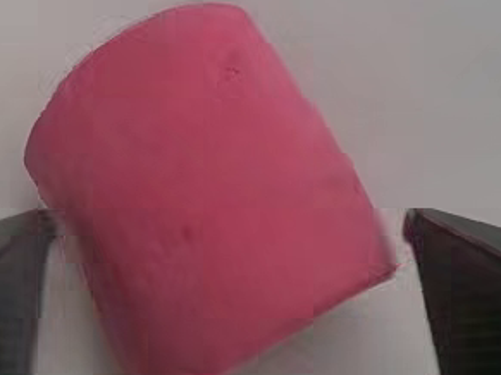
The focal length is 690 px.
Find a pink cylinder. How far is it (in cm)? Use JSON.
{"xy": [207, 198], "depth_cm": 9.1}
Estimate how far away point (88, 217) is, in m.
0.097
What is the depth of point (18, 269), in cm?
8.5
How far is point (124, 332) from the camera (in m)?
0.097
